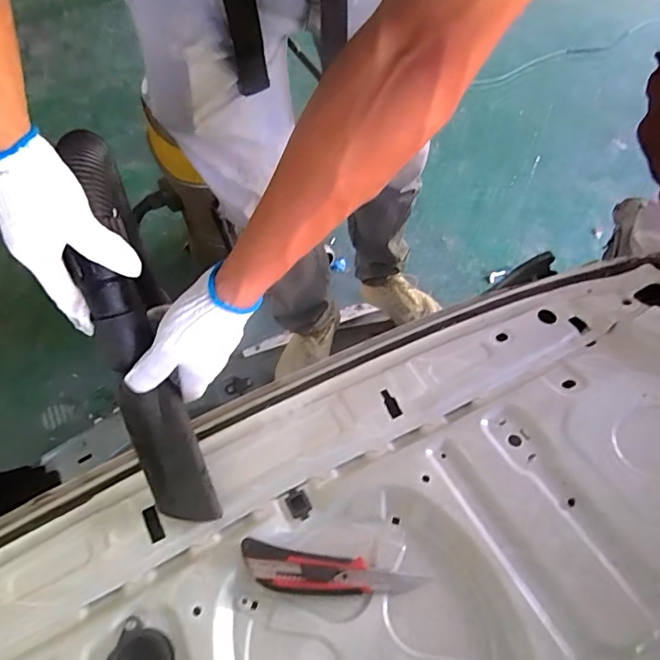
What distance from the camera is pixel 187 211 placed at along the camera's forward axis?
1.83 metres

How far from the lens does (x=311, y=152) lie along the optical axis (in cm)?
36.2

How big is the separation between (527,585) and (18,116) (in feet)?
1.95

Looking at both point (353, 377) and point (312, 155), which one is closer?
point (312, 155)

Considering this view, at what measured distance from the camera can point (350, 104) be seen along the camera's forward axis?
337mm

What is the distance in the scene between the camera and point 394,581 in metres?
0.50

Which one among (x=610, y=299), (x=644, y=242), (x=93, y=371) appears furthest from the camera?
(x=93, y=371)

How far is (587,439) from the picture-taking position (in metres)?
0.53

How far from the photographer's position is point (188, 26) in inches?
19.36

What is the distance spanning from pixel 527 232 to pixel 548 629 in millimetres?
2141

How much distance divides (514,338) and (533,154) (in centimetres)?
228.5

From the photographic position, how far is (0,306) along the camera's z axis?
2.47 meters

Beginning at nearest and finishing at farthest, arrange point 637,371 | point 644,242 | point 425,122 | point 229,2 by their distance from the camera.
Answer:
1. point 425,122
2. point 229,2
3. point 637,371
4. point 644,242

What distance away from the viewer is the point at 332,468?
56.9cm

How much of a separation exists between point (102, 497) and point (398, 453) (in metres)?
0.34

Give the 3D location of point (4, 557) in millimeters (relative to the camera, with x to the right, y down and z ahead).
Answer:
(-341, 238, 521)

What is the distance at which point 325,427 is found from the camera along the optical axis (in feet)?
1.95

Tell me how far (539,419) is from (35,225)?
0.54m

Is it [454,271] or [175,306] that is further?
[454,271]

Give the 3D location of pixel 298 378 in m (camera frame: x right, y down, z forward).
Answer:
(-0.040, 0.062, 0.635)

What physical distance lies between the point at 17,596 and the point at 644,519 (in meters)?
0.63

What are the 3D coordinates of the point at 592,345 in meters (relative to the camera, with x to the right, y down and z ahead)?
(0.331, 0.020, 0.626)

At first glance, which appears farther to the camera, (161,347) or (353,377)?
(353,377)
